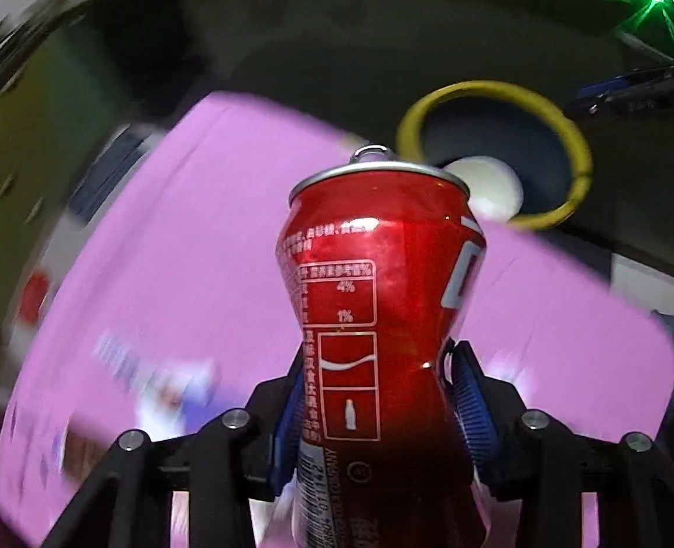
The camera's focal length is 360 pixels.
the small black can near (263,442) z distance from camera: not found
